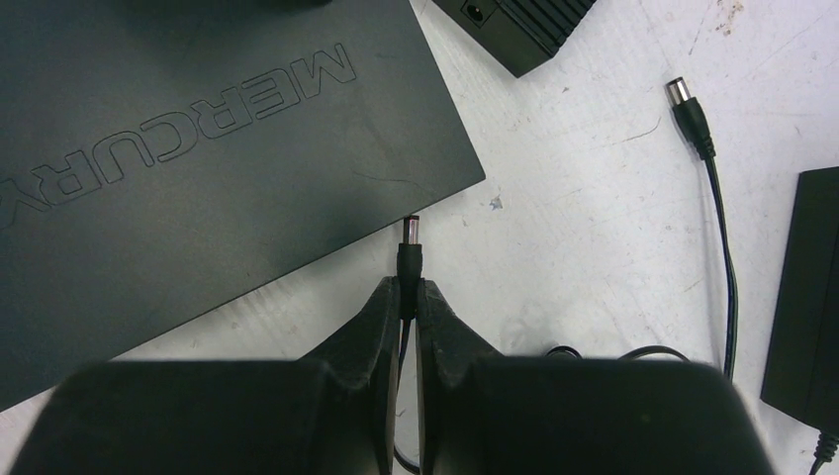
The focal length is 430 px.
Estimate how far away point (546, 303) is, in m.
0.169
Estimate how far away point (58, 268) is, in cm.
11.5
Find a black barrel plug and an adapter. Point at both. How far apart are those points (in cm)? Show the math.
Black barrel plug: pixel (408, 248), depth: about 14.1 cm
Adapter: pixel (805, 287), depth: about 17.8 cm
Difference in the image plane: about 16.7 cm
Depth difference = 17.8 - 14.1 = 3.7 cm
Distance = sqrt(difference in the image plane^2 + depth difference^2) = sqrt(16.7^2 + 3.7^2) = 17.1 cm
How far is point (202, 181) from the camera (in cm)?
12.0
